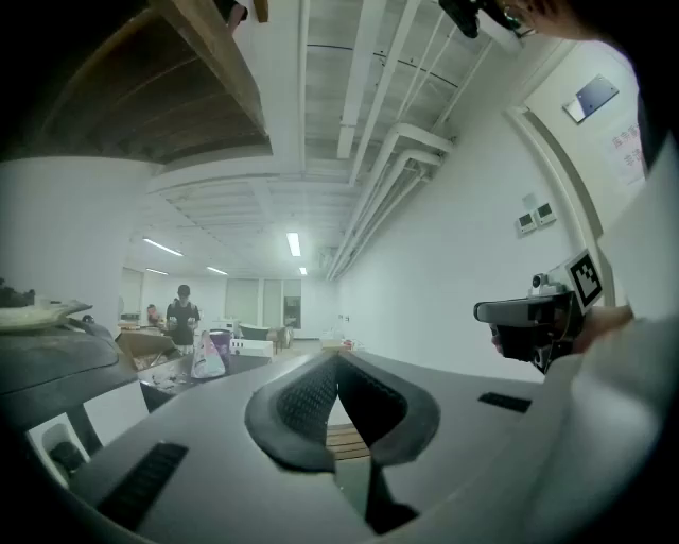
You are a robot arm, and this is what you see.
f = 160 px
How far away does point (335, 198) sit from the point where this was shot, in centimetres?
205.0 cm
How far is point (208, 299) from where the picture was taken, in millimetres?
4384 mm
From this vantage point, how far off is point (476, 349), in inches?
29.4 in
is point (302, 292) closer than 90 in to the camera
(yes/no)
No
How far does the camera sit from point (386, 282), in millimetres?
2117 mm
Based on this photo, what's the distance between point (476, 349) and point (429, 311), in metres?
0.528 m
